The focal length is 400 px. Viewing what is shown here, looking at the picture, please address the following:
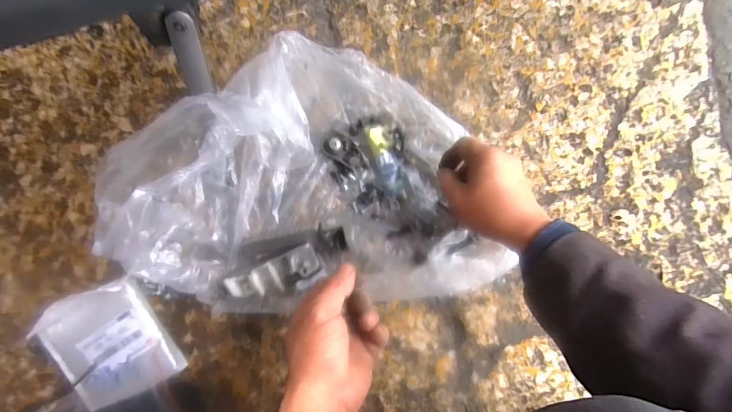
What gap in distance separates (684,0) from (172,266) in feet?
2.186

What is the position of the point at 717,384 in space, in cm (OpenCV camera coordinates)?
(20.6, 10.5, 23.5)

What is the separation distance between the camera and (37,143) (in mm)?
497

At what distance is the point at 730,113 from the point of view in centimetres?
47.0

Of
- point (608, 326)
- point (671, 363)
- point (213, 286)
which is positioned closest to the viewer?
point (671, 363)

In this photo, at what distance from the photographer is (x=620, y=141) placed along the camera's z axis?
47.6 centimetres

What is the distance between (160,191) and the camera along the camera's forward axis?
1.412ft

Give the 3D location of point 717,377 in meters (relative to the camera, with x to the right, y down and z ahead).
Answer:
(0.208, 0.101, 0.237)

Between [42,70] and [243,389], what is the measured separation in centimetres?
46.6

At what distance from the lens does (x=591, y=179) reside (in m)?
0.475

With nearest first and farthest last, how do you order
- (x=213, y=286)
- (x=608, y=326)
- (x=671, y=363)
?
(x=671, y=363)
(x=608, y=326)
(x=213, y=286)

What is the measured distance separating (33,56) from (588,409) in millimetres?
675

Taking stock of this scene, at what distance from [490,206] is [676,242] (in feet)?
0.936

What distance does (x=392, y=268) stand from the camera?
0.474 metres

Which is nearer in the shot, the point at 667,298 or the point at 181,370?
the point at 667,298

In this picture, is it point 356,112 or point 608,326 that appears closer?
point 608,326

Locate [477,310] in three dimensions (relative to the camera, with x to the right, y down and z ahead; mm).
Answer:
(133, 124, 476)

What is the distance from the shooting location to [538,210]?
0.346 meters

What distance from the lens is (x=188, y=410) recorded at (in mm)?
478

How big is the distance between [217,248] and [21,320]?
10.36 inches

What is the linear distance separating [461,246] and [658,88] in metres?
0.299

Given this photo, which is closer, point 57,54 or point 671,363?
point 671,363

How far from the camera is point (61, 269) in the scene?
0.489 metres
